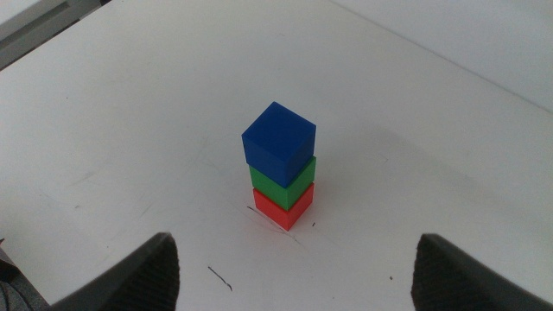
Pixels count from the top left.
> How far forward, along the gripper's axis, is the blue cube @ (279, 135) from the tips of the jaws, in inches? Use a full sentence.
The forward distance from the fingertips along the tool axis to the blue cube @ (279, 135) is 9.2 inches.
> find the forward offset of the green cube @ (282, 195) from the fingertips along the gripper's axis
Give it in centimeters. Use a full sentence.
In the pointing direction, the distance still to close between the jaws and the green cube @ (282, 195) is 25.4 centimeters.
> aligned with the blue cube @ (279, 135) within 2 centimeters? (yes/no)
No
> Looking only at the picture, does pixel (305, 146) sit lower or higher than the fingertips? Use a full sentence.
Pixel (305, 146) is higher in the picture.
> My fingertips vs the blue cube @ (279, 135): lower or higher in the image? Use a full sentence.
In the image, the fingertips appear lower than the blue cube @ (279, 135).
